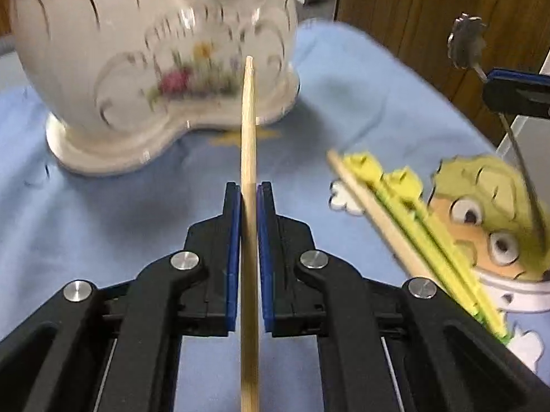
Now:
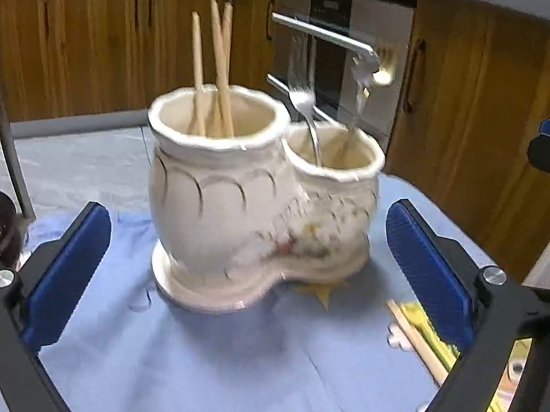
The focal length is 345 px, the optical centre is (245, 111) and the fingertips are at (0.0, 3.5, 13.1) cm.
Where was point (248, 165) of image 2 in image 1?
out of view
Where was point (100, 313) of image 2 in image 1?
out of view
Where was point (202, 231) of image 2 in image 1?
[55, 57]
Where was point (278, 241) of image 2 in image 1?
[160, 69]
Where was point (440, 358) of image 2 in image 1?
[397, 222]
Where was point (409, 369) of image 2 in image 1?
[355, 234]
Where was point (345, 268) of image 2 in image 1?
[267, 110]
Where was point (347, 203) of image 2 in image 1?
[244, 15]
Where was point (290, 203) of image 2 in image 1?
[169, 18]
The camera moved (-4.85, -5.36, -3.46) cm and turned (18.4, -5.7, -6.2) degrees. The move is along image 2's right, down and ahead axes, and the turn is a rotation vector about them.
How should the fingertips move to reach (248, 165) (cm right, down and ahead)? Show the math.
Same point in image 1: out of view, so can't triangulate
Depth by eye: about 18.3 cm
Right of the camera = (x - centre x) * depth / focal length = (248 - 245) * 18.3 / 345 = 0.2 cm
Down from the camera = (y - centre y) * depth / focal length = (165 - 111) * 18.3 / 345 = 2.9 cm
Offset = (right, down, depth) - fingertips = (0.2, 2.9, 18.3) - (0.0, 3.5, 13.1) = (0.2, -0.6, 5.2) cm
Between the fingers? no
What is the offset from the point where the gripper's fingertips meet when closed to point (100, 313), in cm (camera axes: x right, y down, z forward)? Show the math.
Same point in image 1: out of view, so can't triangulate
Depth by eye: about 20.6 cm
Right of the camera: about -10.7 cm
Down from the camera: about 14.9 cm
Offset = (right, down, depth) - fingertips = (-10.7, 14.9, 20.6) - (0.0, 3.5, 13.1) = (-10.7, 11.4, 7.5) cm
Between the fingers? no
